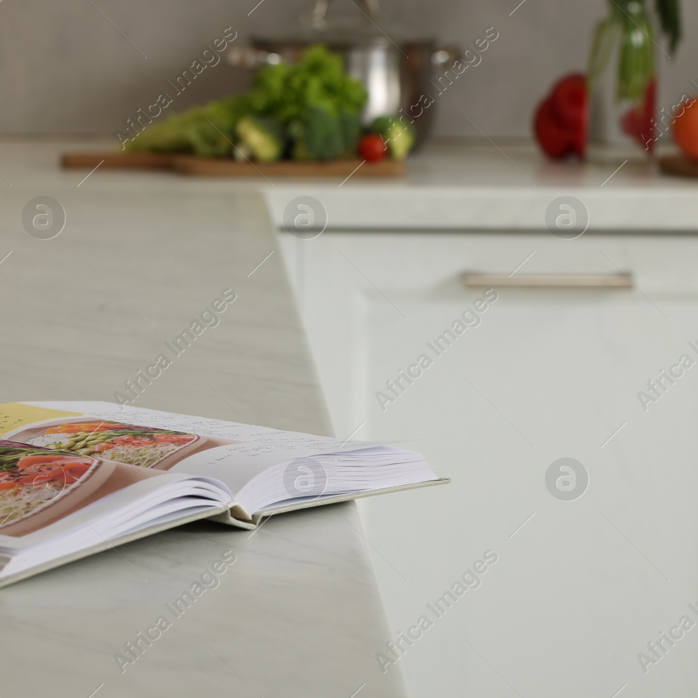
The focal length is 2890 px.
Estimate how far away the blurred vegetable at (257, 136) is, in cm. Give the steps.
Endpoints: (236, 145), (284, 145)
Actual size ≈ 5.8 cm
Size in the image = 284 - 236 = 48 px
Distance from the camera = focal length × actual size / size in the image = 2890 × 5.8 / 48 = 349.2 cm
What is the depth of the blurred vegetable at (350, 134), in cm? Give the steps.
Endpoints: (345, 111), (352, 155)
Actual size ≈ 5.3 cm
Size in the image = √((352 - 345)² + (155 - 111)²) = 45 px
Distance from the camera = focal length × actual size / size in the image = 2890 × 5.3 / 45 = 340.4 cm
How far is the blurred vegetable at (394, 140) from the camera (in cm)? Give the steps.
Endpoints: (370, 132), (414, 132)
Actual size ≈ 5.3 cm
Size in the image = 414 - 370 = 44 px
Distance from the camera = focal length × actual size / size in the image = 2890 × 5.3 / 44 = 348.1 cm
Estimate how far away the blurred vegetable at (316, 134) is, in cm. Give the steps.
Endpoints: (289, 133), (343, 134)
Actual size ≈ 6.5 cm
Size in the image = √((343 - 289)² + (134 - 133)²) = 54 px
Distance from the camera = focal length × actual size / size in the image = 2890 × 6.5 / 54 = 347.9 cm
